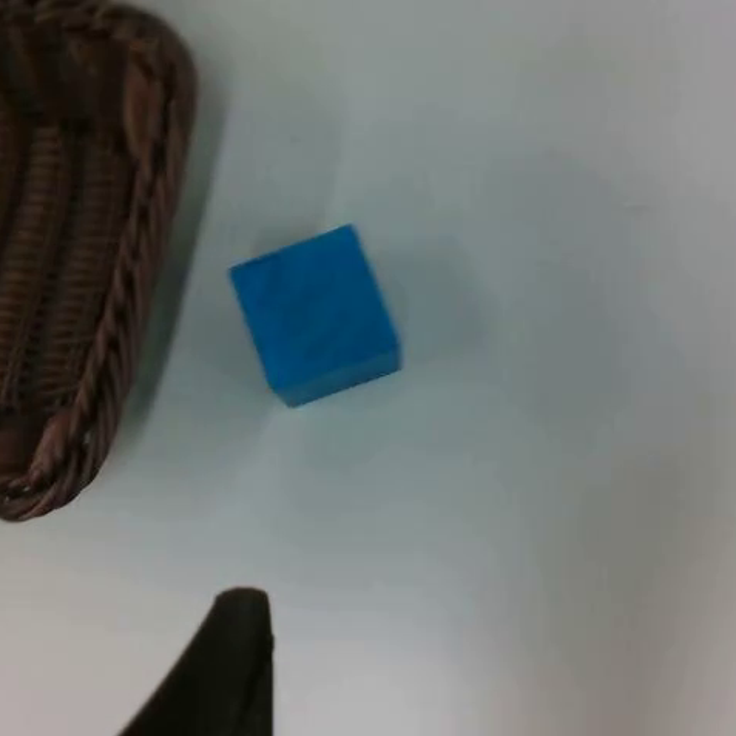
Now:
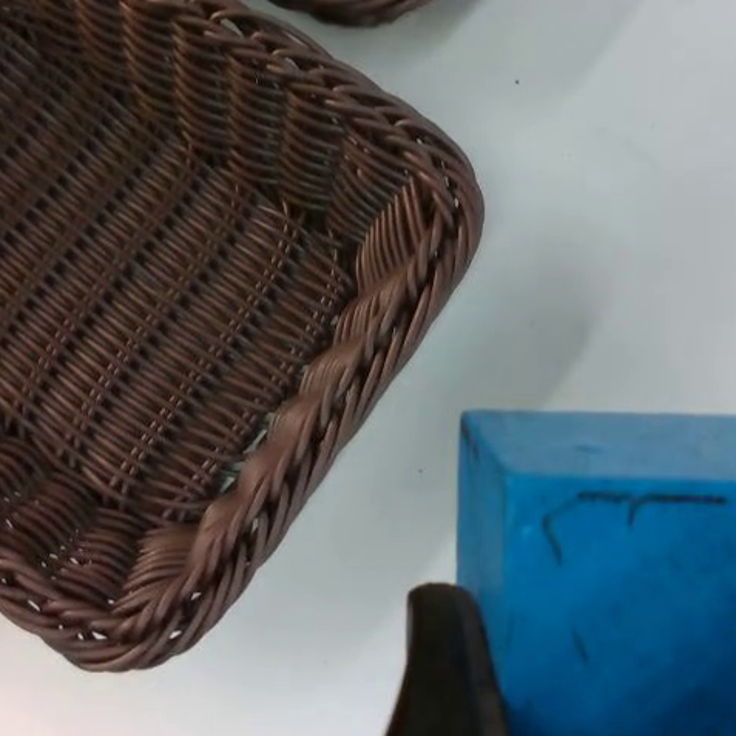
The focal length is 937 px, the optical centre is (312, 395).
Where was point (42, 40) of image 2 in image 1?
out of view
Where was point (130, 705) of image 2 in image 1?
[89, 559]
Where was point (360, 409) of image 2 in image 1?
[155, 246]
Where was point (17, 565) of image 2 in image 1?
out of view
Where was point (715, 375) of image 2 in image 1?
[445, 126]
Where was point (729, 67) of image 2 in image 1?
out of view
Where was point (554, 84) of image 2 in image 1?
out of view
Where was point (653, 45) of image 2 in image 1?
out of view
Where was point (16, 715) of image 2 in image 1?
[2, 603]
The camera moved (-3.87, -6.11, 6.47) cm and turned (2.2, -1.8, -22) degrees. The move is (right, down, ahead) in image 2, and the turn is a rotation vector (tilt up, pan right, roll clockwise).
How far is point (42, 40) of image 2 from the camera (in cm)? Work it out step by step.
Same point in image 1: out of view, so can't triangulate
Depth ≈ 36.5 cm
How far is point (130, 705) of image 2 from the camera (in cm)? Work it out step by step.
Same point in image 1: (89, 559)
Lens distortion: small
With the camera's turn undone = (89, 559) rotated by (-2.2, 1.8, 22) degrees = (66, 504)
Shift in y = 504 - 705 = -201 px
Pixels from centre = 504 - 395 = 109 px
Depth = (focal length × move down - pixels from centre × move ahead) / shift = (937 × (-6.11) - 109 × 6.47) / (-201) = (-5725.07 - 705.23) / (-201) = -6430.3 / (-201) = 32.0 cm
